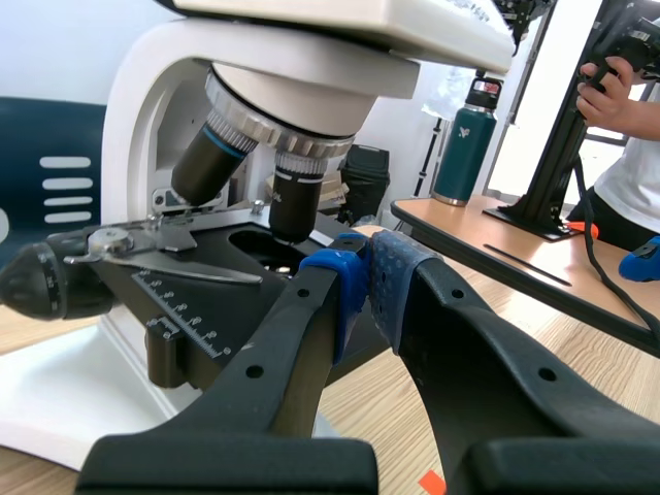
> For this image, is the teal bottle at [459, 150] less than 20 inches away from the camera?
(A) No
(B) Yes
A
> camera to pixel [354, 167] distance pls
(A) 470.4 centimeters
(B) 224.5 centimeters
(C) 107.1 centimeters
B
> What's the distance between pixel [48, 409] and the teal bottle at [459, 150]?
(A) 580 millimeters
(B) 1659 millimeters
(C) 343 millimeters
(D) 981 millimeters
D
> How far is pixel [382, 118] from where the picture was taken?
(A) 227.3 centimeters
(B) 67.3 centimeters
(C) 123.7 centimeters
A
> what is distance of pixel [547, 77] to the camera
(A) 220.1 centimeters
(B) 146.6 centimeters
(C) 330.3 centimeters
C
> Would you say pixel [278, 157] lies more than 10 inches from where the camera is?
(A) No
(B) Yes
A
